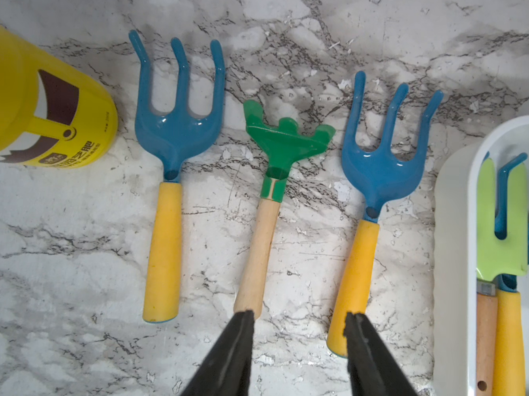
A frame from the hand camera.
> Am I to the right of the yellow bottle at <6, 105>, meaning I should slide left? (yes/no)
Yes.
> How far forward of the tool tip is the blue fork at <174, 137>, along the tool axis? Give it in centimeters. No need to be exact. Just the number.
15
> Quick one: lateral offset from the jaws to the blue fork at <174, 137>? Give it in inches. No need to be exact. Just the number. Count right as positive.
-4
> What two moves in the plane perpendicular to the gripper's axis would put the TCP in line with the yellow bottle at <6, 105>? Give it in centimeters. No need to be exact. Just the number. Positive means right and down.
-15, -6
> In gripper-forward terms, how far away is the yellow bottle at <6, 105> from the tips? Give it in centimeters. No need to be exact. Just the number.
7
